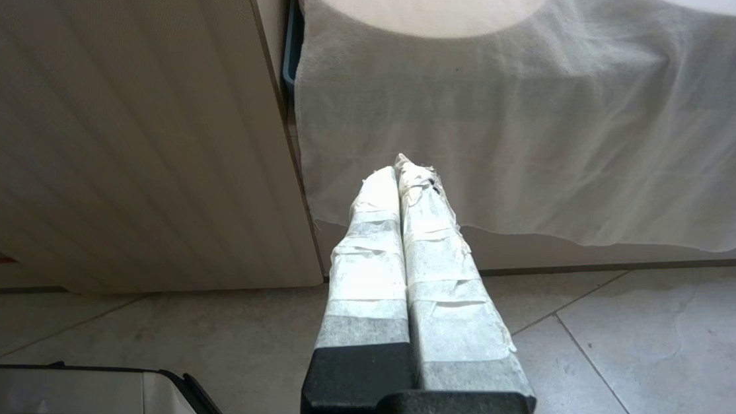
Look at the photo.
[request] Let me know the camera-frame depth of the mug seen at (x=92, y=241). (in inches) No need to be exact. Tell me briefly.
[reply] No mug in view, so I can't say.
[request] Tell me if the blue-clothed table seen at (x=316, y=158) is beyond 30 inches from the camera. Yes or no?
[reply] No blue-clothed table in view, so I can't say.
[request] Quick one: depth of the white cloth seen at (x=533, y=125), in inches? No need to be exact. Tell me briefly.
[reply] That's 16 inches.
